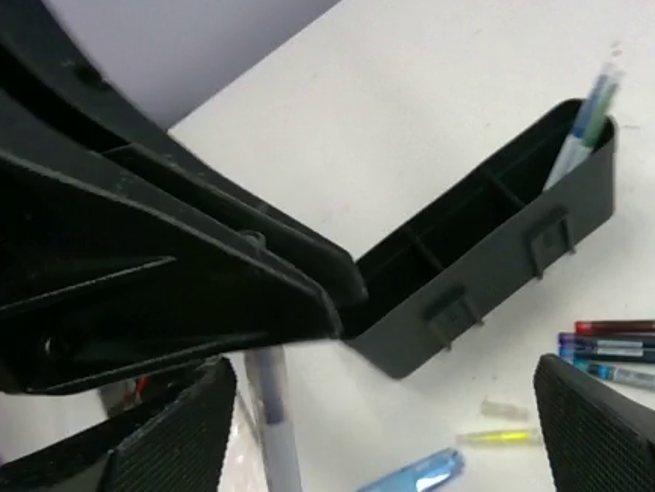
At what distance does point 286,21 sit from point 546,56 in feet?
1.132

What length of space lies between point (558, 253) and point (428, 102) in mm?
222

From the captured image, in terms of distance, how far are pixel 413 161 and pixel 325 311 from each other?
1.489ft

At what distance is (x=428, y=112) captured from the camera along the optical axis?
589mm

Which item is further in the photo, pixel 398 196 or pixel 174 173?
pixel 398 196

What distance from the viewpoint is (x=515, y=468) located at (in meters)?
0.399

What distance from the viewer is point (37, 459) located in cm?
8.8

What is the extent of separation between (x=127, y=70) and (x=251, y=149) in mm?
188

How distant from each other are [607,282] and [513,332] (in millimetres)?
81

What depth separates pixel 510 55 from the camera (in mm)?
580

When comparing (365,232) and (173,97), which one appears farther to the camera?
(173,97)

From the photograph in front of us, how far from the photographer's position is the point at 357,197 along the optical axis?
575mm

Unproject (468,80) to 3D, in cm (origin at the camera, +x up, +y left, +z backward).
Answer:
(16.3, -14.0, -58.8)

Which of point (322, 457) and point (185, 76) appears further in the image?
point (185, 76)

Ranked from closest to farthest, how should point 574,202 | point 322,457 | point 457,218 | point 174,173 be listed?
1. point 174,173
2. point 574,202
3. point 457,218
4. point 322,457

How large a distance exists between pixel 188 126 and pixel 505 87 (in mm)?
374

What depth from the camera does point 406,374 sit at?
46.5cm

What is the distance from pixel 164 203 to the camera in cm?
13.0

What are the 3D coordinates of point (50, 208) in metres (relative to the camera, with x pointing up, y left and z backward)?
(0.008, 0.057, -0.130)

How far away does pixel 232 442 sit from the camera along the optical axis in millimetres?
502

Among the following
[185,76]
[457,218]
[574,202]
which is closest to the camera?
[574,202]

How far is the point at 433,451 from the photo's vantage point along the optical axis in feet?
1.409

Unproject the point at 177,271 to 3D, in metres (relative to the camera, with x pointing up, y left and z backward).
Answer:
(-0.006, 0.032, -0.132)
